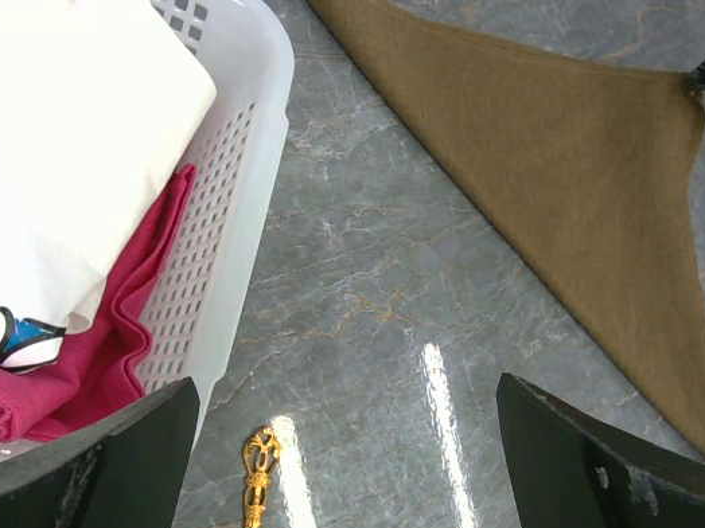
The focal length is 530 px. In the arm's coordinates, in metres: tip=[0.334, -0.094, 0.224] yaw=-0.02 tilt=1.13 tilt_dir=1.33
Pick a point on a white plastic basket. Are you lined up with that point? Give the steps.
White plastic basket: at (234, 36)
Going straight down, the gripper lands at: (215, 414)
Error right in the image ≈ -0.016 m, after correcting for the viewing angle (in raw pixels, the point is right of the landing spot)
Error up in the image ≈ 0.199 m
Image right, in the arm's axes = (cos(yaw), sin(yaw)) = (cos(-0.02), sin(-0.02)) = (1.000, -0.020)
Image up, in the arm's axes = (-sin(yaw), cos(yaw)) = (0.020, 1.000)
Move = error right × image right + error up × image up = -0.016 × (1.000, -0.020) + 0.199 × (0.020, 1.000) = (-0.012, 0.199) m
Goal = tip + move = (0.334, -0.094) + (-0.012, 0.199) = (0.322, 0.105) m
Length of the move = √((-0.012)² + 0.199²) = 0.199 m
Lined up (within 0.02 m)? 0.199 ≥ 0.02, so no
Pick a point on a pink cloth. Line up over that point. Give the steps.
Pink cloth: at (43, 403)
Going straight down, the gripper lands at: (215, 414)
Error right in the image ≈ -0.090 m
Error up in the image ≈ 0.001 m
Image right, in the arm's axes = (cos(yaw), sin(yaw)) = (cos(-0.02), sin(-0.02)) = (1.000, -0.020)
Image up, in the arm's axes = (-sin(yaw), cos(yaw)) = (0.020, 1.000)
Move = error right × image right + error up × image up = -0.090 × (1.000, -0.020) + 0.001 × (0.020, 1.000) = (-0.090, 0.003) m
Goal = tip + move = (0.334, -0.094) + (-0.090, 0.003) = (0.244, -0.091) m
Length of the move = √((-0.090)² + 0.003²) = 0.090 m
Lined up before the move (within 0.02 m)? 0.090 ≥ 0.02, so no
